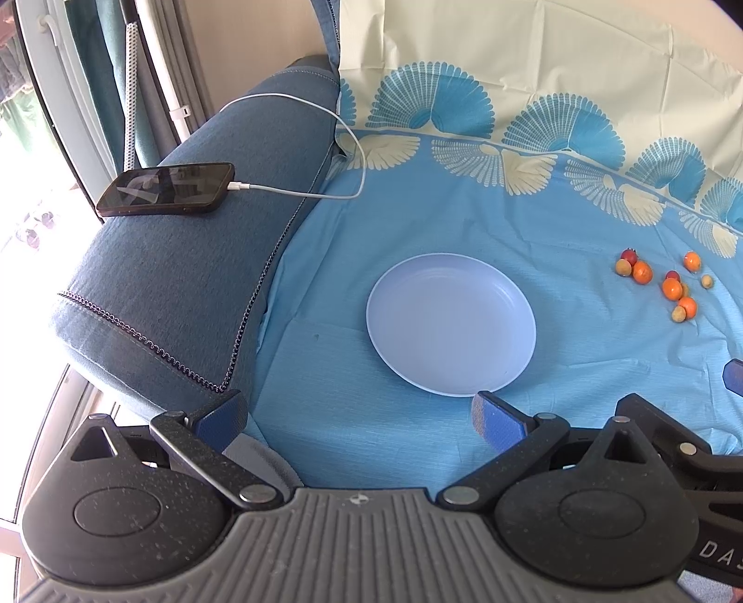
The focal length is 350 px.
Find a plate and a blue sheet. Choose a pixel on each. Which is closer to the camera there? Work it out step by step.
Plate: at (450, 323), depth ≈ 40.0 cm
Blue sheet: at (331, 407), depth ≈ 34.8 cm
Comparison: 34.8 < 40.0
Answer: blue sheet
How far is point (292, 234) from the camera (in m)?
0.489
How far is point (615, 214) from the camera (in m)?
0.522
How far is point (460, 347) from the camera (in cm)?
38.0
